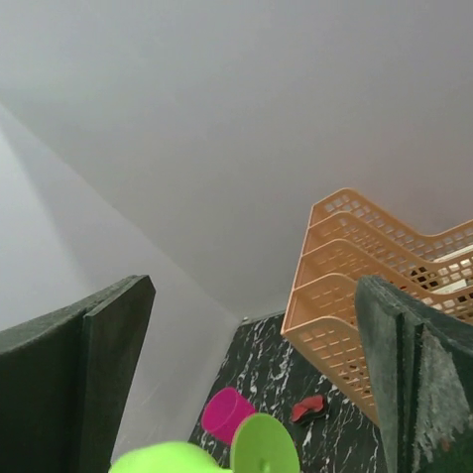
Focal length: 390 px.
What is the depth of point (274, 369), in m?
0.931
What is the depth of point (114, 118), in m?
0.884
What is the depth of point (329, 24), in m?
0.628
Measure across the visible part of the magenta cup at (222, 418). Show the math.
Real size ~ 7.8 cm
Edge pixels: (211, 433), (241, 395)
Apparent size = sqrt((241 - 211)**2 + (433 - 395)**2) = 48 px
